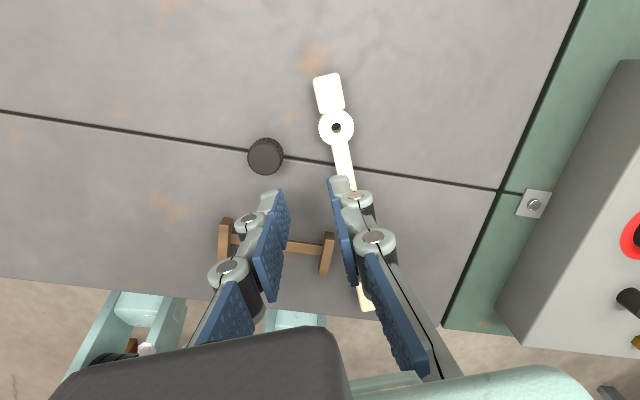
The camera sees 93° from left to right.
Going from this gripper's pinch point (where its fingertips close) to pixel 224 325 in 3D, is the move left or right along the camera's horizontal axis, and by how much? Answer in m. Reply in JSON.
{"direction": "left", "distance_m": 0.024}

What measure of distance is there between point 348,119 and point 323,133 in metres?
0.019

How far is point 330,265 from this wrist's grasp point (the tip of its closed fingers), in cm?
10.9

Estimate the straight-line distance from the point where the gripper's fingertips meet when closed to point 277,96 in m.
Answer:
0.092

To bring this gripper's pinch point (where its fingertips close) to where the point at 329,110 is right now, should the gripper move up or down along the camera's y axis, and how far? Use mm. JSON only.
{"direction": "up", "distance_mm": 68}

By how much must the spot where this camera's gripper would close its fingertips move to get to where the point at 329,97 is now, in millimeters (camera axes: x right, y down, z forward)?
(13, -76, 25)

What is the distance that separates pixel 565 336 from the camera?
0.246m

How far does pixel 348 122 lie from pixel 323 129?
17 mm

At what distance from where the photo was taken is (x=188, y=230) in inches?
9.86

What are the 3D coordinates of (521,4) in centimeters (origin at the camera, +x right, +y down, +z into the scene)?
(12.7, -12.4, 19.1)

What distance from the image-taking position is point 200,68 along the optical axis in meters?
0.202

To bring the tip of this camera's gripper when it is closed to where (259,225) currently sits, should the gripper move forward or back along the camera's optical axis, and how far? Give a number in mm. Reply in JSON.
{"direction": "back", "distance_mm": 23}

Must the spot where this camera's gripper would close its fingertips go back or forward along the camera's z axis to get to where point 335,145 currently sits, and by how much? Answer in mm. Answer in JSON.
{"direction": "forward", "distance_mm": 37}

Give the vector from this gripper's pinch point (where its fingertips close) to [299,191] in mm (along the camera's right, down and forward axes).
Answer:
(-9, -15, 67)

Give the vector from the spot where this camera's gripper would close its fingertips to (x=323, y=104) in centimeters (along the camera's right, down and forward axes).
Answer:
(0.9, -7.1, 2.7)

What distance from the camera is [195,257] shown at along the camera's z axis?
26.1 cm

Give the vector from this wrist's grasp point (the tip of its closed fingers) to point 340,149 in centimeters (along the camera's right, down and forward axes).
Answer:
(2.1, -4.4, 4.1)

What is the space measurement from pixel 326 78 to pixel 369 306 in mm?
187

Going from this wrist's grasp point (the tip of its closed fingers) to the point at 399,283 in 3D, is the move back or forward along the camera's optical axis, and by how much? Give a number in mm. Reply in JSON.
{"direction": "back", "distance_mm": 73}

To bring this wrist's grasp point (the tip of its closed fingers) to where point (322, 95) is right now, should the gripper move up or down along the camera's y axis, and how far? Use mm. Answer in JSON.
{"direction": "up", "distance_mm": 77}
